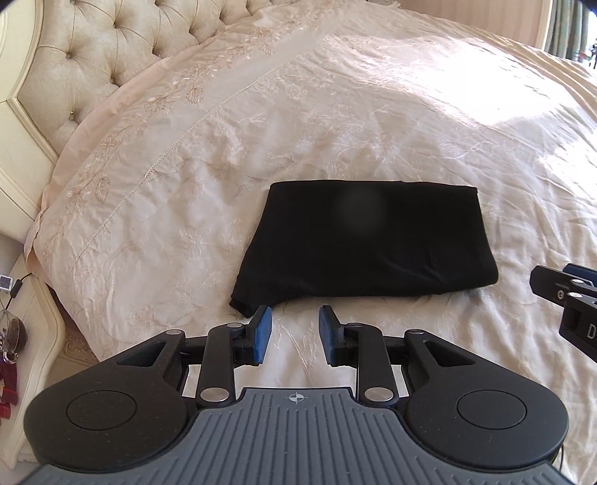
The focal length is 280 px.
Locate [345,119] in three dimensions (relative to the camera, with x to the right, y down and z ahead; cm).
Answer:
(9.0, -22.5, 44.3)

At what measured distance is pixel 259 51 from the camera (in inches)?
20.33

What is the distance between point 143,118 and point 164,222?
0.262 m

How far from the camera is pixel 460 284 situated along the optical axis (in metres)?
0.275

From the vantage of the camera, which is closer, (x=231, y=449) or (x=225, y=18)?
(x=231, y=449)

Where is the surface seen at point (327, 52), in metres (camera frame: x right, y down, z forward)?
(0.085, -0.502, 0.573)

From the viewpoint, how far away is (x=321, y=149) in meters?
0.413

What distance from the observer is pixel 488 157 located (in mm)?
369

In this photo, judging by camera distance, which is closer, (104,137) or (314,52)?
(104,137)

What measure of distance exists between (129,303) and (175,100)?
0.387 meters

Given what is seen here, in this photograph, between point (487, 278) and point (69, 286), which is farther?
point (69, 286)

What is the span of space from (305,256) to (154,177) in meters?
0.280

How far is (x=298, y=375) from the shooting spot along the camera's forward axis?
0.257 metres

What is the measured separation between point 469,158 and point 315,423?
469mm

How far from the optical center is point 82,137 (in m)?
0.476

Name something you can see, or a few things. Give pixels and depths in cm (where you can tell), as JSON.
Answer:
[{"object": "nightstand", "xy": [22, 298]}, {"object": "pants", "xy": [367, 238], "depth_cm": 32.6}]

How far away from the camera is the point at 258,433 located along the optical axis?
48 mm

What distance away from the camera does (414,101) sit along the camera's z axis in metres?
0.461
